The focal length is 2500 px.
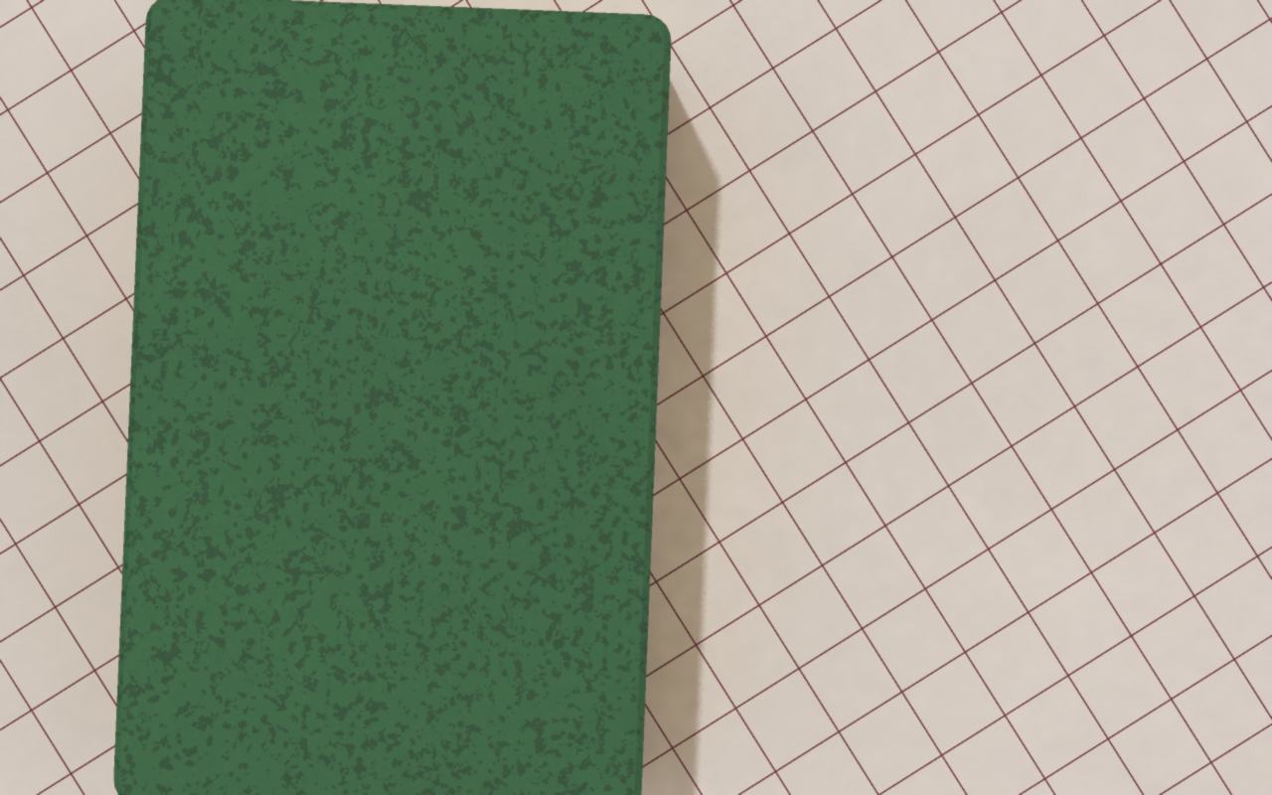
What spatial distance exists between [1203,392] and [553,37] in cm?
11.8

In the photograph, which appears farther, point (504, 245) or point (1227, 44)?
point (1227, 44)

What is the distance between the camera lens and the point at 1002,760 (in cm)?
38.8

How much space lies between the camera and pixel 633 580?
348 mm

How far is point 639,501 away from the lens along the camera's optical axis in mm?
348

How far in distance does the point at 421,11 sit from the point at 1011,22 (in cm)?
9.7

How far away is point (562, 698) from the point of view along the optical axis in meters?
0.347

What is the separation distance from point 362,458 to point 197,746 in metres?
0.046

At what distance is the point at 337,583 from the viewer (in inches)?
13.68

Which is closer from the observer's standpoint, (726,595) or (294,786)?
(294,786)

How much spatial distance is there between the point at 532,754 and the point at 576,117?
8.9 centimetres

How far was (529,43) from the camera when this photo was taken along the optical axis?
34.9cm

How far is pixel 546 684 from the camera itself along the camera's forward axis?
347 millimetres

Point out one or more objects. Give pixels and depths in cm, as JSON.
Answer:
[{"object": "sponge", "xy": [392, 400], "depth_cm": 34.8}]

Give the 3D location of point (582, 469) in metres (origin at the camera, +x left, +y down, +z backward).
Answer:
(0.007, 0.010, -0.348)

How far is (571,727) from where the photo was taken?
34.7cm

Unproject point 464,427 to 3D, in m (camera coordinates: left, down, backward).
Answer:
(0.024, 0.004, -0.348)
